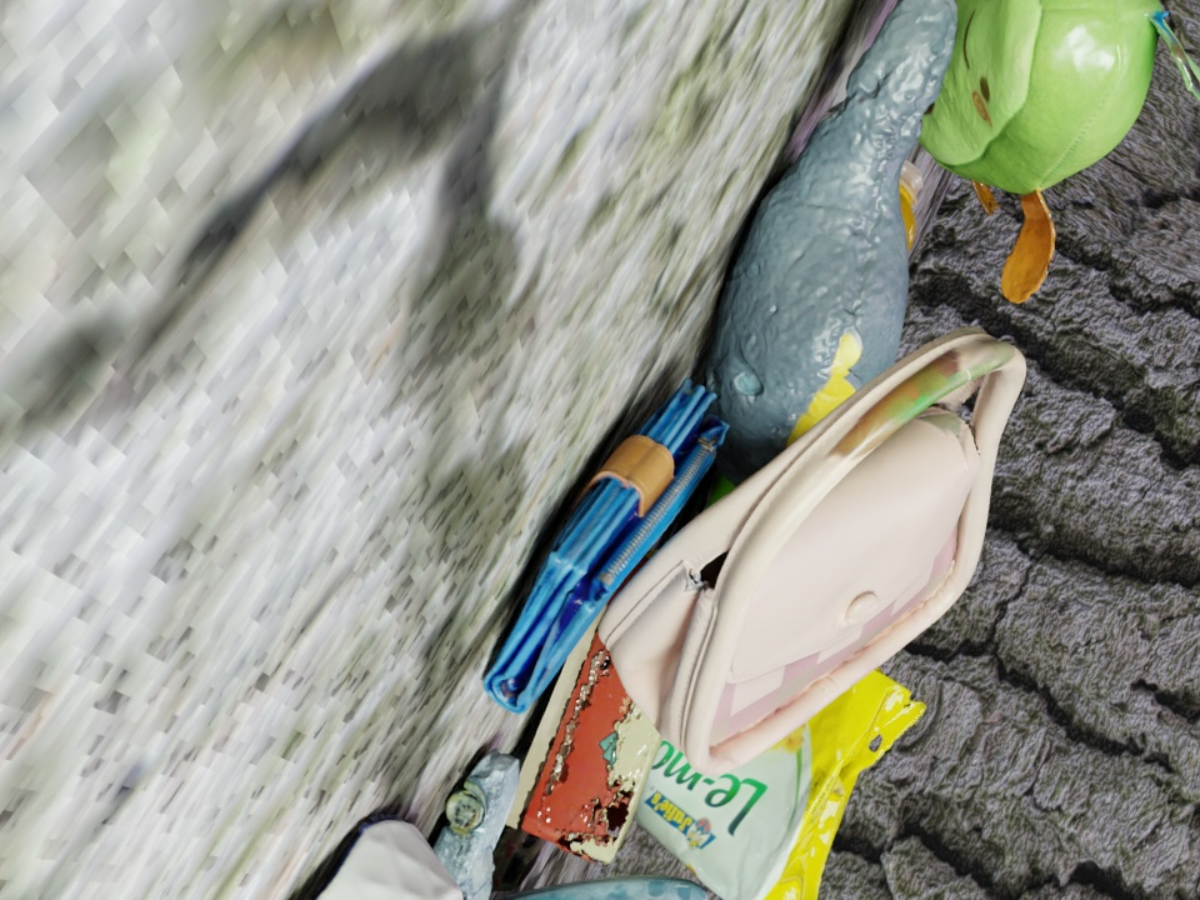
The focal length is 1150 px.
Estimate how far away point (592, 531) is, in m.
0.474
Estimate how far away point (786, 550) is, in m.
0.461
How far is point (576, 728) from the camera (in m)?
0.619
